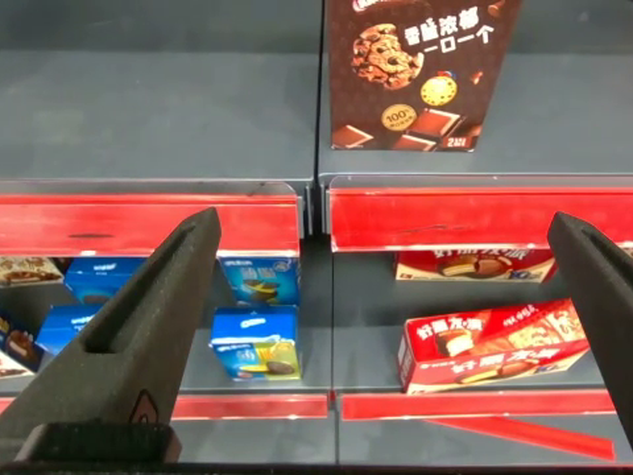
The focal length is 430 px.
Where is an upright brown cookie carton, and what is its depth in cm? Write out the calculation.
Position in the image: (410, 74)
Edges: (330, 75), (499, 75)
Size in the image = 499 − 330 = 169 px
Actual size ≈ 9.1 cm
Depth = focal length × actual size / size in the image = 430 × 9.1 / 169 = 23.2 cm
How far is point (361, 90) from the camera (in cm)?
24.0
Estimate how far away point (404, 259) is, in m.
0.629
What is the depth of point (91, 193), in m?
0.259
